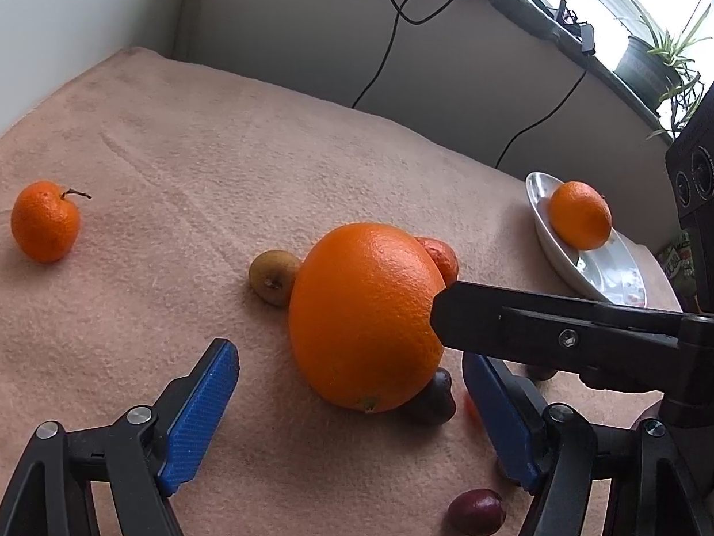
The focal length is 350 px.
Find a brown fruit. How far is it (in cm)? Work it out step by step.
Pixel: (273, 277)
Opposite edges: (263, 301), (280, 250)
Size in pixels = sqrt((280 - 263)^2 + (301 - 250)^2) = 54 px
Actual size: about 2.4 cm
Distance = focal length * actual size / size in pixels = 350 * 2.4 / 54 = 15.6 cm
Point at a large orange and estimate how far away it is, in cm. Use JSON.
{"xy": [365, 315], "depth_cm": 11.0}
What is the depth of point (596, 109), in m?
0.439
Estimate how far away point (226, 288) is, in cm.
15.2
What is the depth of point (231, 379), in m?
0.106
